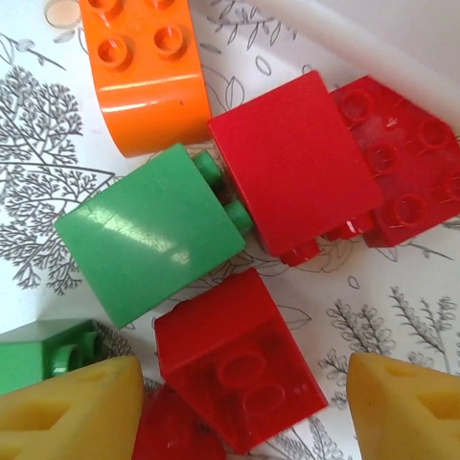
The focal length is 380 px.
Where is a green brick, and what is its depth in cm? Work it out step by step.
Position in the image: (148, 235)
Endpoints: (84, 276), (213, 194)
Size in pixels = sqrt((213 - 84)^2 + (276 - 194)^2) = 153 px
Actual size ≈ 3.8 cm
Depth = focal length * actual size / size in pixels = 380 * 3.8 / 153 = 9.4 cm
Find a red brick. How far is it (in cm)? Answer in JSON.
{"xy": [239, 369], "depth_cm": 8.9}
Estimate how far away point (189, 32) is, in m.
0.107
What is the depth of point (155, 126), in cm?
11.3
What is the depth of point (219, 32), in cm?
12.7
